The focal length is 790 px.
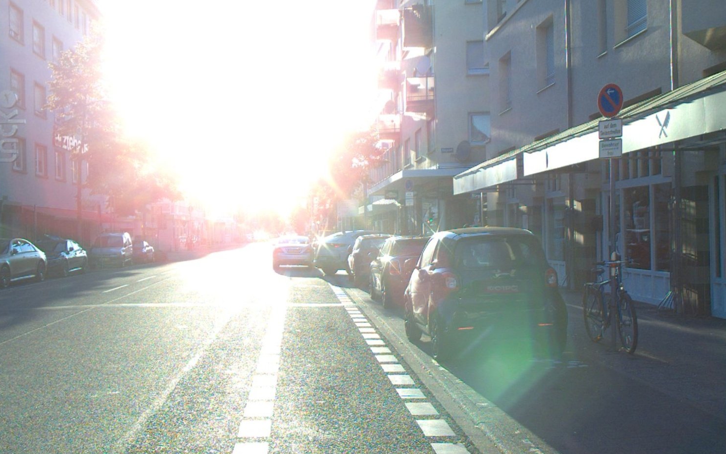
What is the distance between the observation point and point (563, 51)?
18.9m

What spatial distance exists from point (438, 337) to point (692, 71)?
21.3 feet

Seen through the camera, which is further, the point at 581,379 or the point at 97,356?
the point at 97,356

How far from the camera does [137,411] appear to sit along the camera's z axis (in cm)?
704

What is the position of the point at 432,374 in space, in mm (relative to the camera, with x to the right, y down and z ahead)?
(786, 1593, 8950)

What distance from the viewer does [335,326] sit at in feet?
43.6

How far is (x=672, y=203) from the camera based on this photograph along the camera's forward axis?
13115 mm

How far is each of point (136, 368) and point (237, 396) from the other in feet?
6.71

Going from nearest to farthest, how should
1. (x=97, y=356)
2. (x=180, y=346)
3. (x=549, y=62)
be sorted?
(x=97, y=356)
(x=180, y=346)
(x=549, y=62)

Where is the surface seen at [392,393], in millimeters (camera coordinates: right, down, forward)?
(300, 1586, 7891)

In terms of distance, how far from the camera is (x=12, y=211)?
35.4 metres

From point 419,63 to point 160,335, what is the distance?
26348 mm

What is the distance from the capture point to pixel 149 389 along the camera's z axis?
26.8 feet

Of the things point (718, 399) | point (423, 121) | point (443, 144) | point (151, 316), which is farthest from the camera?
point (423, 121)

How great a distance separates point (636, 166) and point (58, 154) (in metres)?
38.1

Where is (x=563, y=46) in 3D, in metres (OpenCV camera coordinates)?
(4.80, -4.11, 18.88)

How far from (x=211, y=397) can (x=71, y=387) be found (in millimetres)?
1608

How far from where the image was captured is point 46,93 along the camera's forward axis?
143 feet

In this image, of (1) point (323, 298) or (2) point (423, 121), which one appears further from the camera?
(2) point (423, 121)

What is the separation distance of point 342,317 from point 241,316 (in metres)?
1.88

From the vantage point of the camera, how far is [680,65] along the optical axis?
1303 centimetres

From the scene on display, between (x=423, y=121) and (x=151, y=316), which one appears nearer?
(x=151, y=316)

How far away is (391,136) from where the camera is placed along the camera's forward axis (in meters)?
48.2
